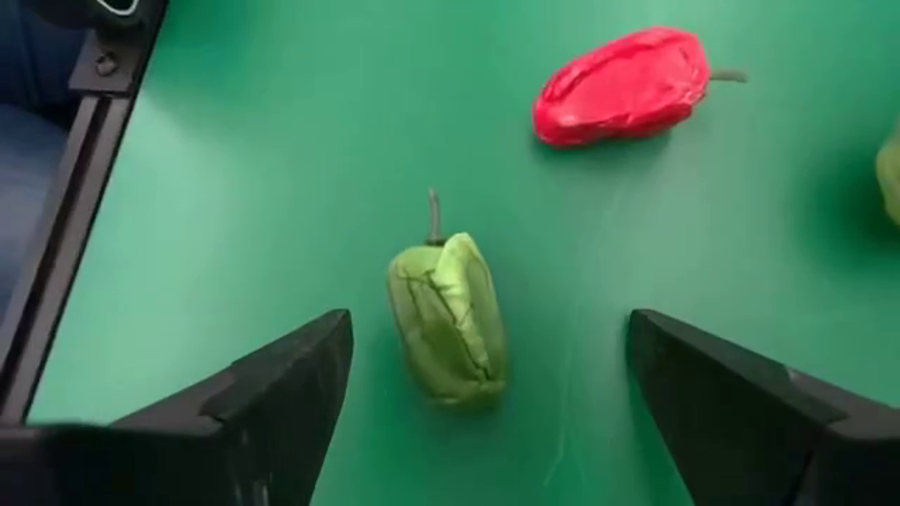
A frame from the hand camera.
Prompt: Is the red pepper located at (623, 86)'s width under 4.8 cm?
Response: yes

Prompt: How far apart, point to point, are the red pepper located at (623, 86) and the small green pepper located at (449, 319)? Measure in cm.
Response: 6.9 cm

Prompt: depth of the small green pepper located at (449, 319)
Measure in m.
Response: 0.098 m

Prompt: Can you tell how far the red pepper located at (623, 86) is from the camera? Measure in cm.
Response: 10.8 cm

